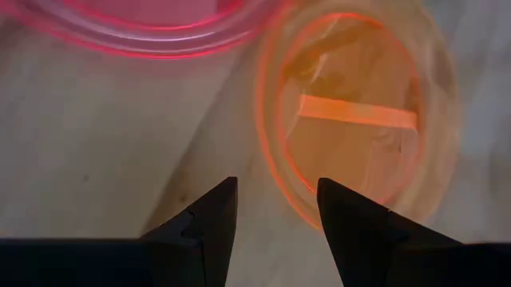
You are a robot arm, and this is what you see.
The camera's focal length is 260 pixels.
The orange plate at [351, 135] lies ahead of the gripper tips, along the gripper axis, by 2.1 inches.
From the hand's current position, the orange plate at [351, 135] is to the right.
